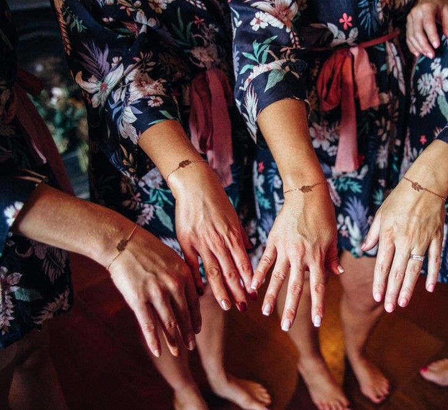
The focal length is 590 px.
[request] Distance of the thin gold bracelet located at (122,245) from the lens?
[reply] 25 inches
